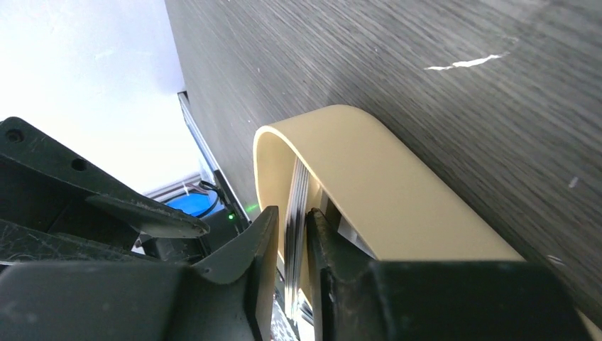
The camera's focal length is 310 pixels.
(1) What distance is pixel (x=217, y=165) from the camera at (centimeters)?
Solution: approximately 55 centimeters
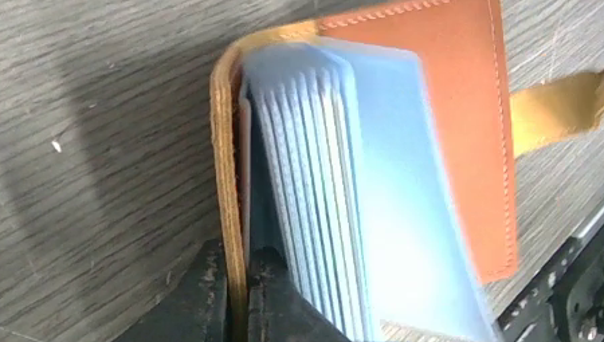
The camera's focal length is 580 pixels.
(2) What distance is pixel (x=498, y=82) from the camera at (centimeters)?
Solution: approximately 19 centimeters
